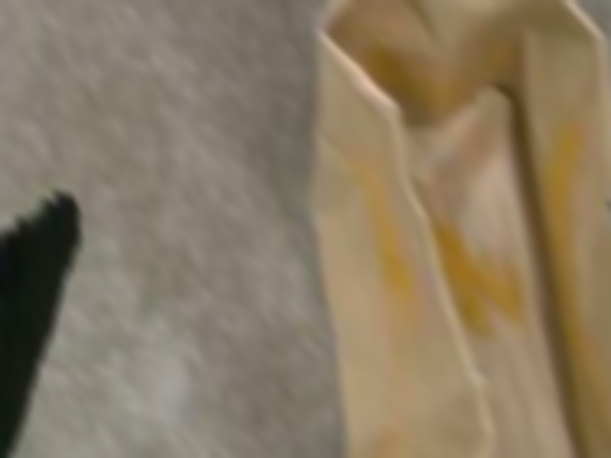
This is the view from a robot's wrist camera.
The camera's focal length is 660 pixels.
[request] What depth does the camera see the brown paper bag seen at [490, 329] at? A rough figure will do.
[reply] 0.25 metres
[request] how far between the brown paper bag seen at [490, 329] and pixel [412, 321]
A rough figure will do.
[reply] 0.05 metres
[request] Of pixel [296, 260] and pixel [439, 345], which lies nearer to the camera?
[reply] Pixel [439, 345]
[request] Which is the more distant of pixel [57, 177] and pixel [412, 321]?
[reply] Pixel [57, 177]
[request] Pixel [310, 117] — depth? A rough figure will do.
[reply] 0.29 metres
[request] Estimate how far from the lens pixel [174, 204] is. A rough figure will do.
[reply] 0.30 metres
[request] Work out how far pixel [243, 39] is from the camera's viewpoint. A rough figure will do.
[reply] 0.31 metres
